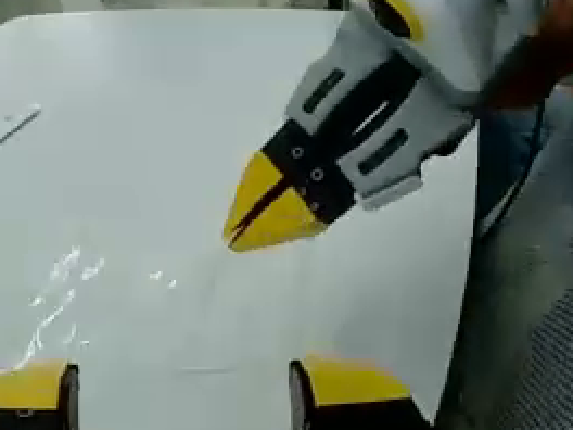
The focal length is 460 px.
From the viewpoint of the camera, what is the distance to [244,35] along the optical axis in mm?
739

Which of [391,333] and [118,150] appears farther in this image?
[118,150]

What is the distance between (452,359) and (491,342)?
29mm

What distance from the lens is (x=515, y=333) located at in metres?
0.267

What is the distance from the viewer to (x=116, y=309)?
0.332 metres

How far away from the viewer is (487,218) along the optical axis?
382 mm

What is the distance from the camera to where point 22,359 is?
0.292 m

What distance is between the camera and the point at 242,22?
31.15 inches

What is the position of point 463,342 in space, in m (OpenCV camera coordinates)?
(0.131, 0.093, 0.307)

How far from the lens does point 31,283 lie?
0.350 m

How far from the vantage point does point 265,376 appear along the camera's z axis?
0.290 meters

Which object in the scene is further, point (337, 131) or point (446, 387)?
point (446, 387)

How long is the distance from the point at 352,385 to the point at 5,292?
0.351m

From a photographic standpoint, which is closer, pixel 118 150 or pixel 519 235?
pixel 519 235

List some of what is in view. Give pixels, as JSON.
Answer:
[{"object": "clear bag", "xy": [103, 292]}]

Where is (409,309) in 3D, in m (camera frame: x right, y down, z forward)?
(0.091, 0.069, 0.323)

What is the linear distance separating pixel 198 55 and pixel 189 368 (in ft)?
1.774

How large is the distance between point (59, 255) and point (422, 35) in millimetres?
350
